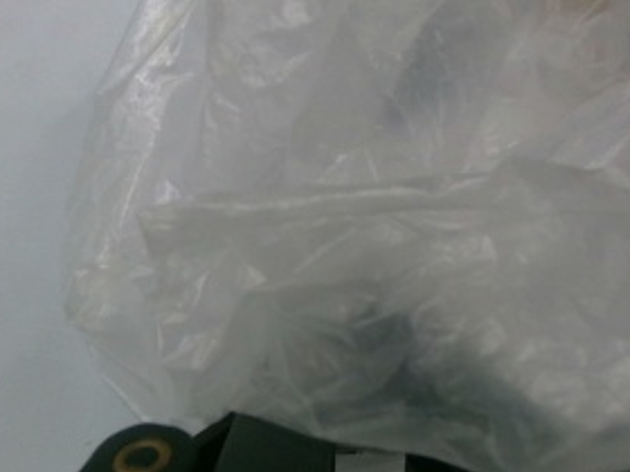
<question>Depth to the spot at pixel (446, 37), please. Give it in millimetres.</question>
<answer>160</answer>
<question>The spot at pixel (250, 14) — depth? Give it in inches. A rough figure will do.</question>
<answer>6</answer>
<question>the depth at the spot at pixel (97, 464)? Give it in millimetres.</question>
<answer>57</answer>
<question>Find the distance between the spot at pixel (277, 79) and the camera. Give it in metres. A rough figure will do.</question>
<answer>0.15</answer>
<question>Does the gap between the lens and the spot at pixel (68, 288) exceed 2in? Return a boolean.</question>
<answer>True</answer>
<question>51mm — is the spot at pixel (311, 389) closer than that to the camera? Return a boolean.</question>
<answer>False</answer>
